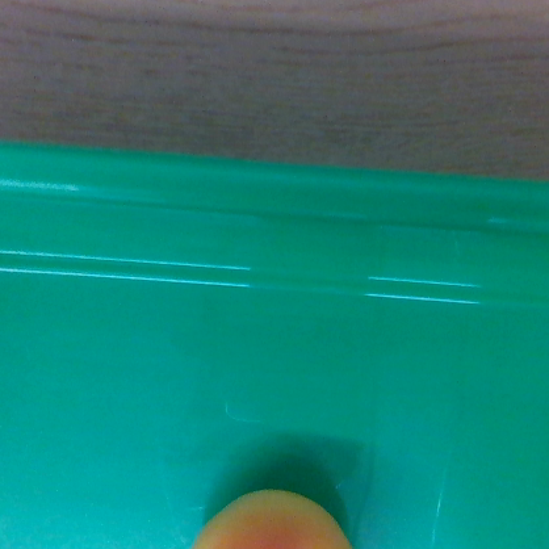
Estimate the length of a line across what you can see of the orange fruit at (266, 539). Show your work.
Physical size ≈ 5.3 cm
Opposite edges: (196, 539), (348, 539)
Size in the image = 348 − 196 = 152 px
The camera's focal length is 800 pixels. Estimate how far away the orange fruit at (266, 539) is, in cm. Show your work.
Depth = focal length × physical size ÷ size in the image = 800 × 5.3 ÷ 152 = 27.9 cm
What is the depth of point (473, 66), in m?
0.31
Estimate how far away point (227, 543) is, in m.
0.27
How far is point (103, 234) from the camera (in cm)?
30.7
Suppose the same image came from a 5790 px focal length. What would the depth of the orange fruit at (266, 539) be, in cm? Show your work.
Depth = focal length × physical size ÷ size in the image = 5790 × 5.3 ÷ 152 = 201.9 cm
